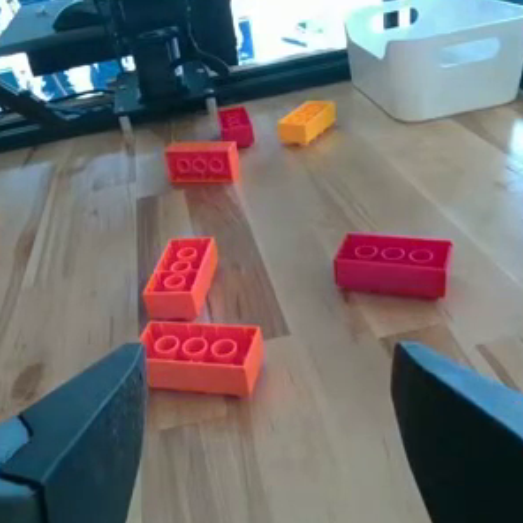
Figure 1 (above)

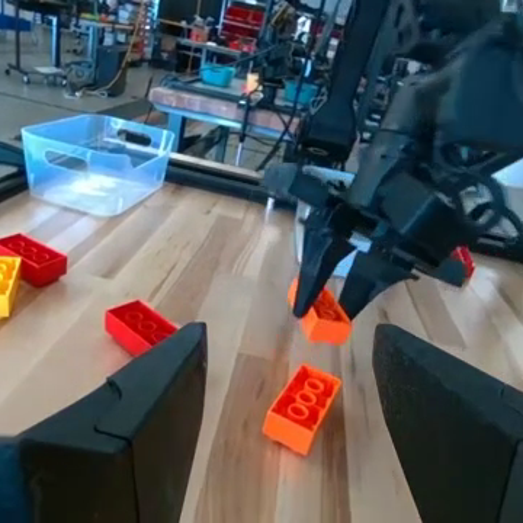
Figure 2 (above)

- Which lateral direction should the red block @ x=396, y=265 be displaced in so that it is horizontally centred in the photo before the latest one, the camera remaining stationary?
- left
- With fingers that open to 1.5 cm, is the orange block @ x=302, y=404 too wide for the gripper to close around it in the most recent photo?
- yes
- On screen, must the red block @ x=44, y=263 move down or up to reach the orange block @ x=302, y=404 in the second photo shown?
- down
